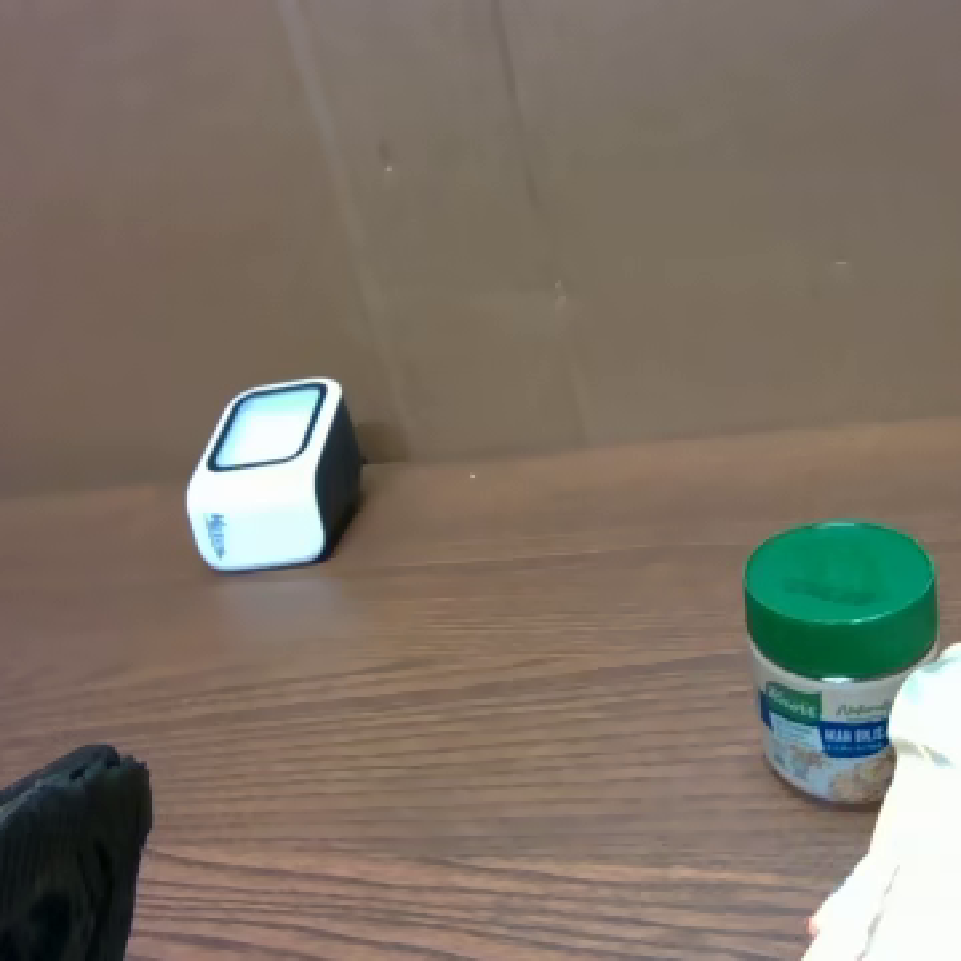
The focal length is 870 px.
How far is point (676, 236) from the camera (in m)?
0.583
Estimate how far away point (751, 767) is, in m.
0.340
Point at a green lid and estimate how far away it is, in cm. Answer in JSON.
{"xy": [839, 575], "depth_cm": 30.3}
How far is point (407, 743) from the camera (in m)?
0.390
